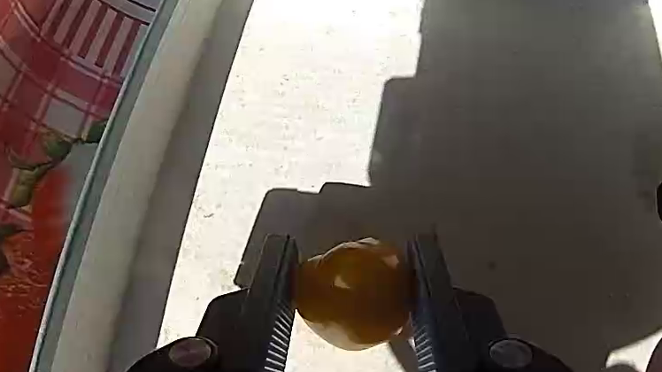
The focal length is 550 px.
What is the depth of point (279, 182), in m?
0.151
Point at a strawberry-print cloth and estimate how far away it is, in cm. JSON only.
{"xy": [19, 93], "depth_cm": 14.1}
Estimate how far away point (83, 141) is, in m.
0.153
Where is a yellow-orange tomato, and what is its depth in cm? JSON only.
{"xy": [354, 289], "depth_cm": 10.4}
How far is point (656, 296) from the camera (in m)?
0.129
